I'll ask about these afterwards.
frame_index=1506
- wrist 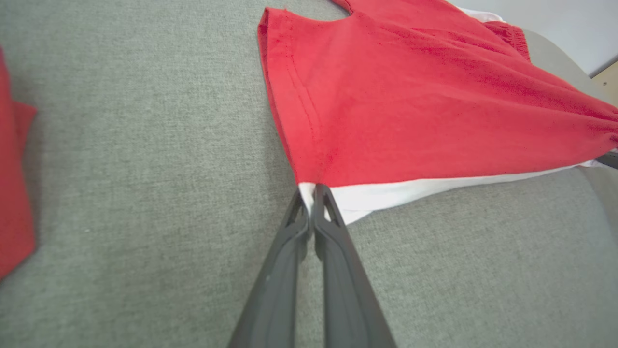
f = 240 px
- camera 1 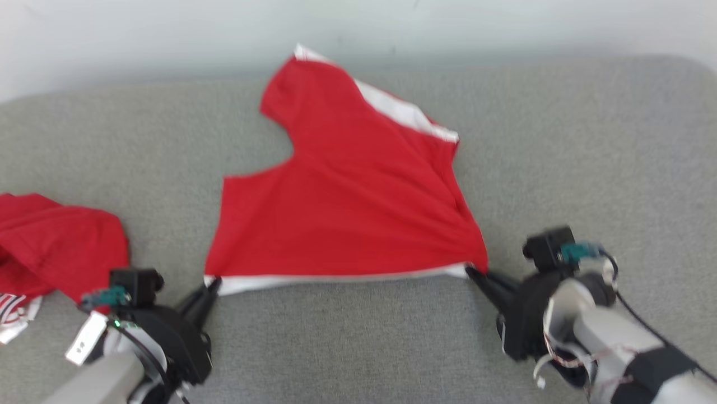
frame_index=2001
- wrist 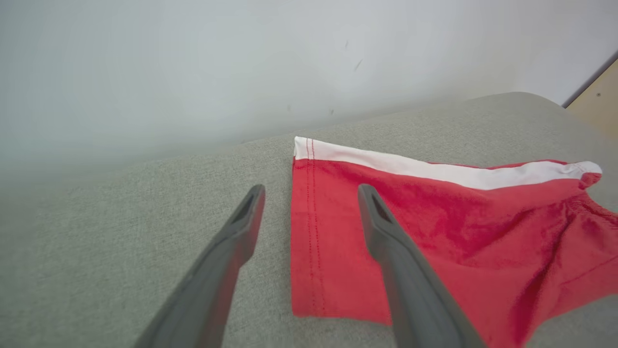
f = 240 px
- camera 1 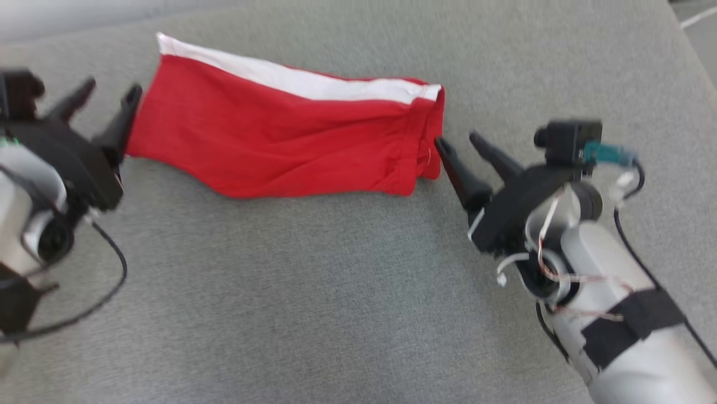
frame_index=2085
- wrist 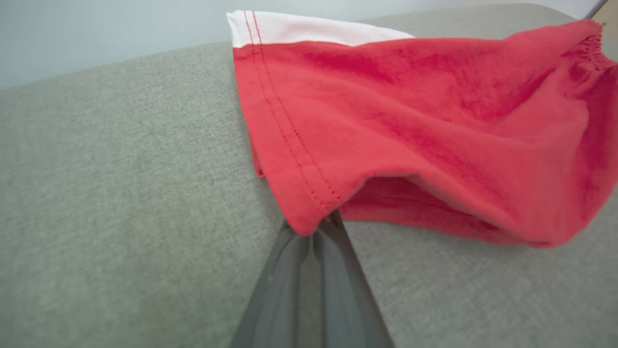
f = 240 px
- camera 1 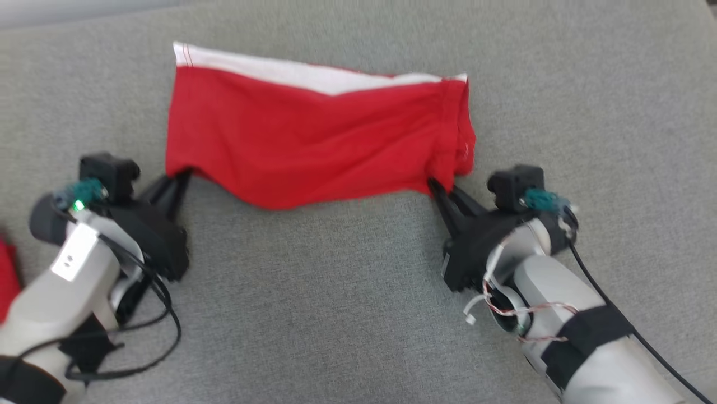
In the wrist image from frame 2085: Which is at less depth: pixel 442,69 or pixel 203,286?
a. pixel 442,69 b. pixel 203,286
b

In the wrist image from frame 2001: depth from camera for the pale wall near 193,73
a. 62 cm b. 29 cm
b

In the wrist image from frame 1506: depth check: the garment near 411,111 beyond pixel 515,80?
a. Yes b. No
b

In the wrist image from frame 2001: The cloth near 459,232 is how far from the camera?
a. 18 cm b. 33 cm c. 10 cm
a

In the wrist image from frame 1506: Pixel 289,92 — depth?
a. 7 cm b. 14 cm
b

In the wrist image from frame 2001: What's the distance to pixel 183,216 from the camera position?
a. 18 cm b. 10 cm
a

